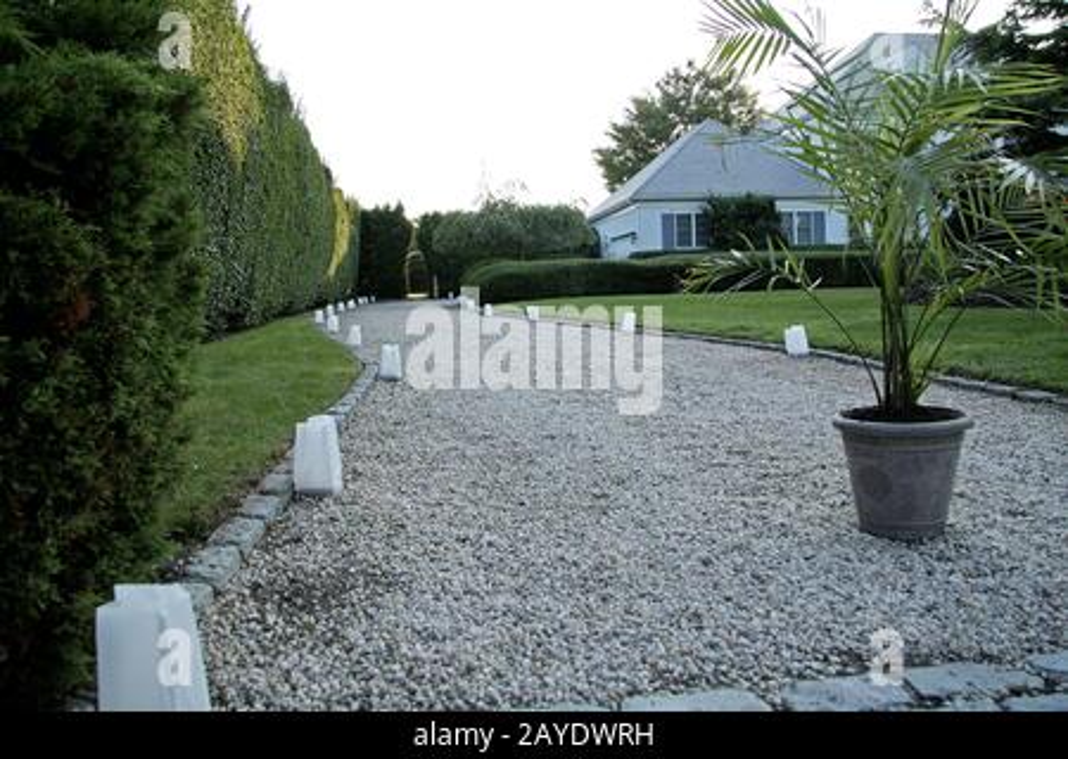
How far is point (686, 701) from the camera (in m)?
2.222
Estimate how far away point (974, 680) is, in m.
2.312
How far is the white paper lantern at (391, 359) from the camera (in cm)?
878.9
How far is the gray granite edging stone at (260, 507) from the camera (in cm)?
386.5
